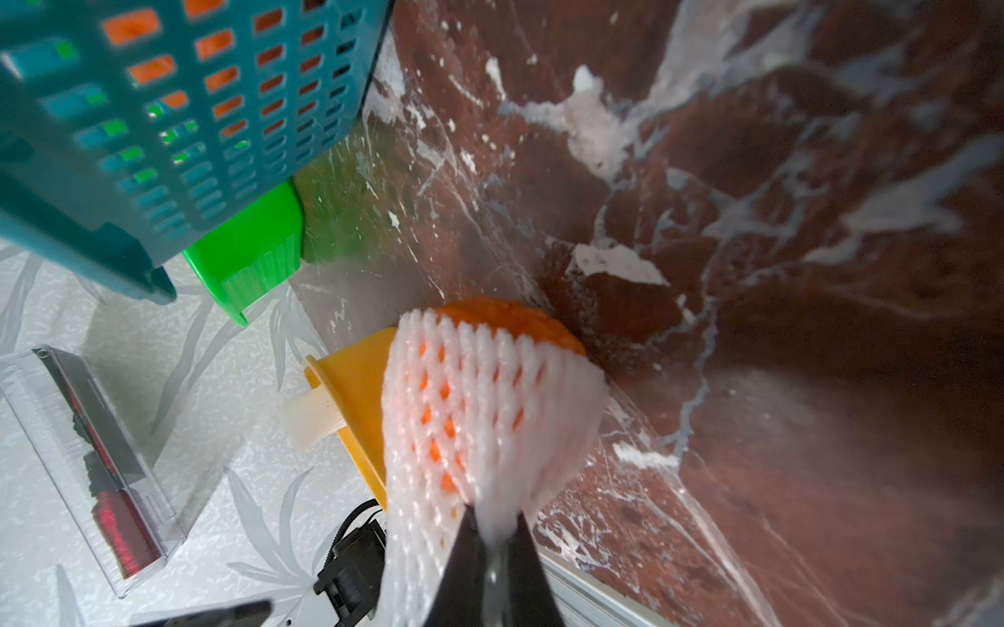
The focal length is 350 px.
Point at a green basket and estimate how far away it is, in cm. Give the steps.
Location: (246, 257)
Endpoints: (209, 292), (302, 226)
Span in pixels = sqrt((302 - 209)**2 + (292 - 226)**2) = 114 px
Actual span ~ 9.7 cm
Distance from the camera = focal length * actual span / span in pixels = 350 * 9.7 / 114 = 29.8 cm
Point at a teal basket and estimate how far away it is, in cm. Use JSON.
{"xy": [169, 105], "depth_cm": 8.0}
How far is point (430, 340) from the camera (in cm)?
9.3
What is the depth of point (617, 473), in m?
0.138
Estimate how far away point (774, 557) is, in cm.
9.9
